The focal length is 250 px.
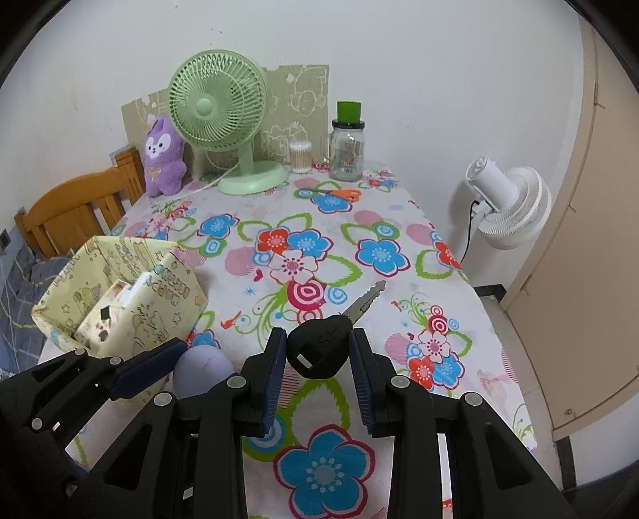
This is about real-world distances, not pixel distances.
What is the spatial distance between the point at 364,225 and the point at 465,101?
0.561 metres

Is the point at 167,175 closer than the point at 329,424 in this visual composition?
No

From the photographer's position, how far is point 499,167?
63.3cm

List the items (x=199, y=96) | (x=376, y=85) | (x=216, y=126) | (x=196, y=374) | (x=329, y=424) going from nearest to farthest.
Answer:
(x=196, y=374) → (x=329, y=424) → (x=199, y=96) → (x=216, y=126) → (x=376, y=85)

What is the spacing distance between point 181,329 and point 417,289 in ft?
0.957

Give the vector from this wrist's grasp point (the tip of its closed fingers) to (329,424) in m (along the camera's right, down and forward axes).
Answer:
(0.010, 0.099, 0.061)

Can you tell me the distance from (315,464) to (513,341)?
1345mm

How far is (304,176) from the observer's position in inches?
21.93

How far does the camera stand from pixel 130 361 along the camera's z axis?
94 millimetres

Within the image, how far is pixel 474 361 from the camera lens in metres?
0.224

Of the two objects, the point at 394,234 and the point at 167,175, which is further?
the point at 167,175

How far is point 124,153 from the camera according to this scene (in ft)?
1.566

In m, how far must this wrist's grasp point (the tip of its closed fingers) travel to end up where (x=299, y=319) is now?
0.147

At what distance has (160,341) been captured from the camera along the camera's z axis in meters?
0.200

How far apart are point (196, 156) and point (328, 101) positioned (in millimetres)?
389

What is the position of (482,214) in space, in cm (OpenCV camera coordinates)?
(49.2, -17.7, 59.9)

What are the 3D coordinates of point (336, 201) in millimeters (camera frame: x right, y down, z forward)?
(36, -140, 464)

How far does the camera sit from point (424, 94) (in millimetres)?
492

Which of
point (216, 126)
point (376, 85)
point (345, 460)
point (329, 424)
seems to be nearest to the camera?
point (345, 460)

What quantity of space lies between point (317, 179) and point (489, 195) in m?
0.483

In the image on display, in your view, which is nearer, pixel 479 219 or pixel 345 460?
pixel 345 460

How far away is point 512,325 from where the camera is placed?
3.407 ft

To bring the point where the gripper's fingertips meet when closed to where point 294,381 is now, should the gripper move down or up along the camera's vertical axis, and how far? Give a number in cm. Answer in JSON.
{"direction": "down", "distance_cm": 6.7}

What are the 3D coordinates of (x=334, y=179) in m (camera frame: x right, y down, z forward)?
(0.041, -0.220, 0.545)

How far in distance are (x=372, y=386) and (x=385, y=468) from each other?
15.9cm

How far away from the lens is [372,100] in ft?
1.688

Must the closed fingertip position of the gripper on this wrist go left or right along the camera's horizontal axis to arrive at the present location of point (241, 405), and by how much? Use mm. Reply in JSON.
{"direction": "left", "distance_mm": 26}
